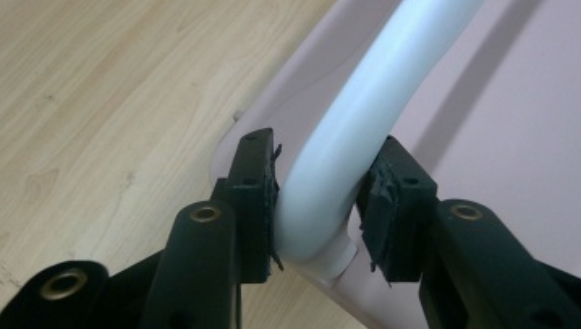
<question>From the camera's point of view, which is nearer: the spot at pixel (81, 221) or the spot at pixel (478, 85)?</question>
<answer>the spot at pixel (478, 85)</answer>
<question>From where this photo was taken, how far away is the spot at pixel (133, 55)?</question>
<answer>34.3 centimetres</answer>
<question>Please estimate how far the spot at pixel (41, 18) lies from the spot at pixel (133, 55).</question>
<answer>10.7 centimetres</answer>
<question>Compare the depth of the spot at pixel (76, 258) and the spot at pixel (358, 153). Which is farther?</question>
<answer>the spot at pixel (76, 258)</answer>
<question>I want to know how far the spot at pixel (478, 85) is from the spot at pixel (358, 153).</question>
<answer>16.6 centimetres</answer>
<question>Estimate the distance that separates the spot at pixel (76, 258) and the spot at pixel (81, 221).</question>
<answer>3.2 centimetres</answer>
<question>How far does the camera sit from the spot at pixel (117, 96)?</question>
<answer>33.3 centimetres</answer>
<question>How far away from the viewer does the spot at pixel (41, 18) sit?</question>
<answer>35.3 centimetres</answer>
